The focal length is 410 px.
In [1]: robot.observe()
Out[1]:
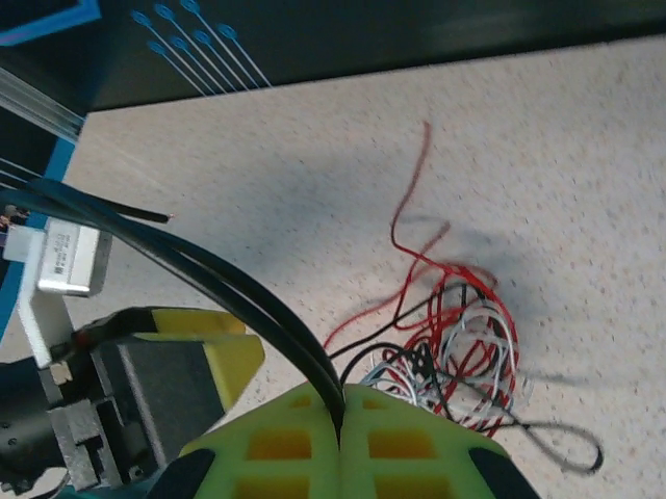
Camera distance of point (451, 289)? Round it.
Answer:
~34 cm.
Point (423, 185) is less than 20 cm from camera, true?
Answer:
No.
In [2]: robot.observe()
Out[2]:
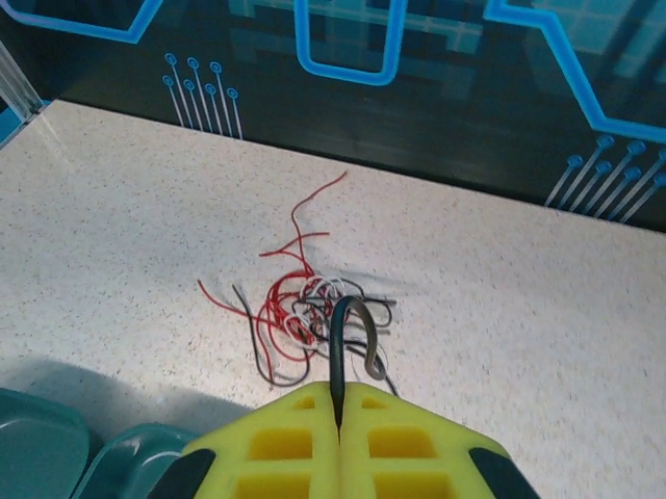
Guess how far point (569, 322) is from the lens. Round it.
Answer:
~51 cm.
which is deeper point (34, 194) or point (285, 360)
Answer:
Point (34, 194).
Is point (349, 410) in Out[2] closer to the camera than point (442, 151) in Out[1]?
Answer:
Yes.
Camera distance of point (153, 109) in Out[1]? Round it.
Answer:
~60 cm.
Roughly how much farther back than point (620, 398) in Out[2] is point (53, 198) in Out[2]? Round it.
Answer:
~15 cm.
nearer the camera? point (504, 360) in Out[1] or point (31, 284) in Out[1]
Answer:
Point (31, 284) in Out[1].
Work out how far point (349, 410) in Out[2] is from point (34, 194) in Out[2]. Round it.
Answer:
~72 cm.
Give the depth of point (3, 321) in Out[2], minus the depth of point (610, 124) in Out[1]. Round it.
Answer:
18 cm.
